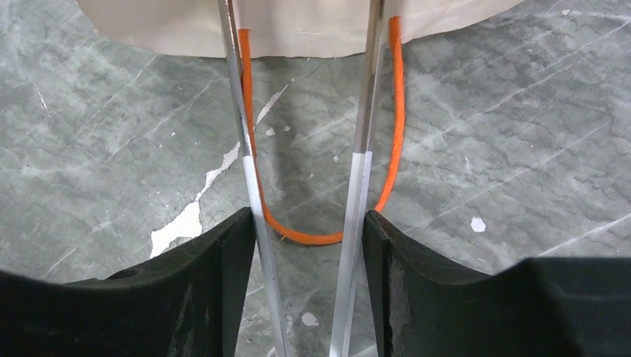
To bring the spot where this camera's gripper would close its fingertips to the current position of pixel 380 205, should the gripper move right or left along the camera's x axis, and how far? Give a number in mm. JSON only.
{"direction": "right", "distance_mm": 35}

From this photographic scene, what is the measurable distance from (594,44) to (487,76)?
0.051 m

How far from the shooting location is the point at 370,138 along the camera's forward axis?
6.21 inches

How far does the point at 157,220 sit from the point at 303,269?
0.081m

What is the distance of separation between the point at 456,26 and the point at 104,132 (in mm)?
189

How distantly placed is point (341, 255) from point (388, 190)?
0.039 metres

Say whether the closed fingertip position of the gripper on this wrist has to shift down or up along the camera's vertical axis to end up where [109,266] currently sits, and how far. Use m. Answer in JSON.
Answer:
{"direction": "down", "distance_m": 0.029}

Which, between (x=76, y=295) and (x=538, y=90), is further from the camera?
(x=538, y=90)

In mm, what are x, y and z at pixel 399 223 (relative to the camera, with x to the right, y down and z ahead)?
(38, 23, 158)

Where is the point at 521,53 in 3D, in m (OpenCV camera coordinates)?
(0.097, -0.060, 0.154)

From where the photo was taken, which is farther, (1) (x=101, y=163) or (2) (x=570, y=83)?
(1) (x=101, y=163)

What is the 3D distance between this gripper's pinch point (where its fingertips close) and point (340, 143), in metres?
0.040

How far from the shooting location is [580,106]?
0.498 feet

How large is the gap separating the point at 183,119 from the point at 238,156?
36 millimetres

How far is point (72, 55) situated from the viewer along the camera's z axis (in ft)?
0.575

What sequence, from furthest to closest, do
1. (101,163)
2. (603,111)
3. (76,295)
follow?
1. (101,163)
2. (603,111)
3. (76,295)

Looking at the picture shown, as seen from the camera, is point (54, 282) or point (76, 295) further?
point (54, 282)

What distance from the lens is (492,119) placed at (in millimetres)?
155

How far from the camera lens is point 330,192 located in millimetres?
162

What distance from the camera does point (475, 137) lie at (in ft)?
0.511

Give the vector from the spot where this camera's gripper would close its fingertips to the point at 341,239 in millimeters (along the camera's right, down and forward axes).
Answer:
(16, 13, 11)

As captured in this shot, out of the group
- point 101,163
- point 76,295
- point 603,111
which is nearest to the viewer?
point 76,295

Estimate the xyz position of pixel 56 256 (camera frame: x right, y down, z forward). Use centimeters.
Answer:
(-14.4, 4.4, 17.4)

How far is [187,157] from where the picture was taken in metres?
0.169

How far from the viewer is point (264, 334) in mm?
163

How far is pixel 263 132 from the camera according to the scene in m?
0.165

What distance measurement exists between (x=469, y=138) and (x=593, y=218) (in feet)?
0.223
